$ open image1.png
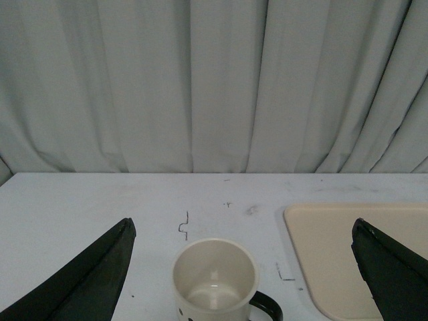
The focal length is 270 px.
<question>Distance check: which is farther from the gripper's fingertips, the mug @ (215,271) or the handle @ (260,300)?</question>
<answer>the mug</answer>
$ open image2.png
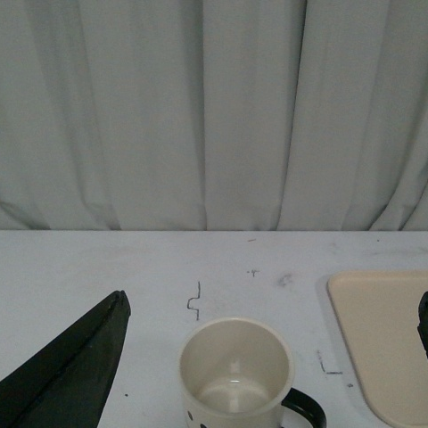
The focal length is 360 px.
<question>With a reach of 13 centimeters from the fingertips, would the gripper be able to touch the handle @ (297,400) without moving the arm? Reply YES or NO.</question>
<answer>NO</answer>
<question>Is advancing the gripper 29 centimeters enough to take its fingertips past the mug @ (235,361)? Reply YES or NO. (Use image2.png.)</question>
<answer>YES</answer>
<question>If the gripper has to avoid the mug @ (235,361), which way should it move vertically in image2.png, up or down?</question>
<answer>up</answer>
